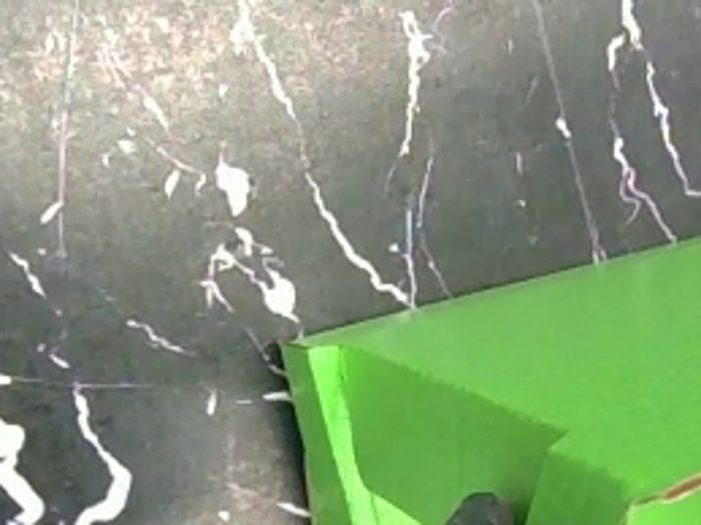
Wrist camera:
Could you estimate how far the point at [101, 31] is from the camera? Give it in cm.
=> Depth: 21.9 cm.
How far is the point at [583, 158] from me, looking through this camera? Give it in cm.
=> Around 24.7 cm.
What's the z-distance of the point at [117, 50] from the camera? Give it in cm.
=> Its depth is about 21.9 cm.
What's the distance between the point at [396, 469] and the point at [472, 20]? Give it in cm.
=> I get 9.7 cm.
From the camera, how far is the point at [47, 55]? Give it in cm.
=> Looks like 21.6 cm.
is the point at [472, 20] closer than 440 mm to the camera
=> Yes.
